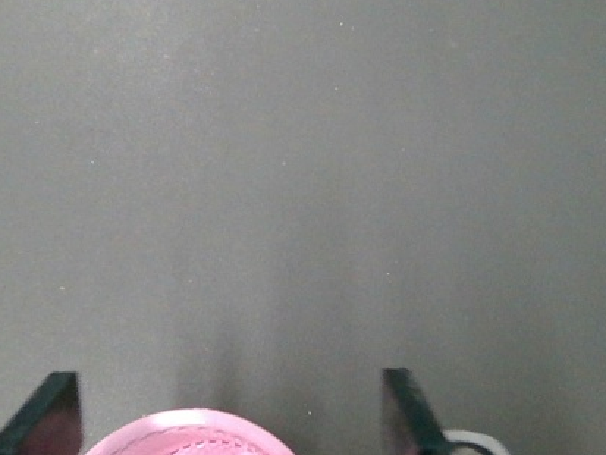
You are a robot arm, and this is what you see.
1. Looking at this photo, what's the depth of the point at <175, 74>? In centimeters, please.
Looks like 33.8 cm.
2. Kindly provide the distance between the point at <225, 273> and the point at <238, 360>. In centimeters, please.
Roughly 4.4 cm in a straight line.
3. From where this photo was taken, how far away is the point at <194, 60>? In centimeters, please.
Somewhere near 34.2 cm.
